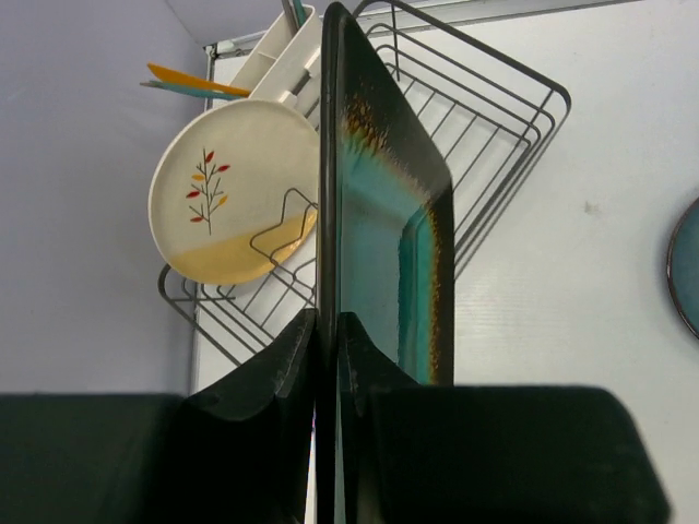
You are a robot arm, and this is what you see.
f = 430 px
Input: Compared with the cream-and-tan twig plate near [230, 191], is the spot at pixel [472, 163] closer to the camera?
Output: No.
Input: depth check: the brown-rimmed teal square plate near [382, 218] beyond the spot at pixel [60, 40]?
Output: No.
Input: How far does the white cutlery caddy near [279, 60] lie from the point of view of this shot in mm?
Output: 426mm.
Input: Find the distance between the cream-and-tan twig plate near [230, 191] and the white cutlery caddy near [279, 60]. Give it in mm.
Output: 140mm.
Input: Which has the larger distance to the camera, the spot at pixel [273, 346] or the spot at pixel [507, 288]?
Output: The spot at pixel [507, 288].
